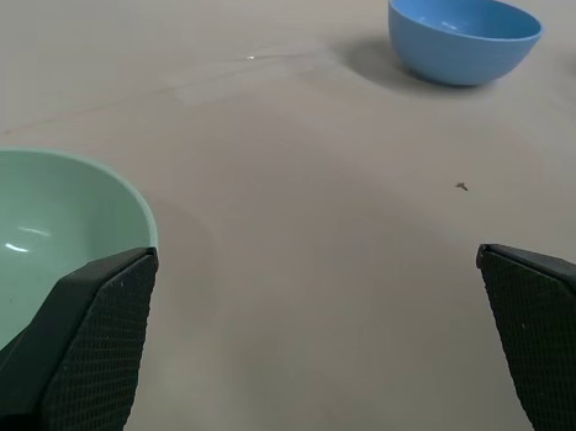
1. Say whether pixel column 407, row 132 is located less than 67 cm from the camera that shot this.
Yes
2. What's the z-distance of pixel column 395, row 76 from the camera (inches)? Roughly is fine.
16 in
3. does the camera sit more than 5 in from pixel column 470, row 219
Yes
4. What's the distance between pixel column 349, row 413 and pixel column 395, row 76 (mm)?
306 mm
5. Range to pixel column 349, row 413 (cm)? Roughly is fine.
18 cm
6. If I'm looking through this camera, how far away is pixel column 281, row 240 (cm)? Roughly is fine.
25 cm
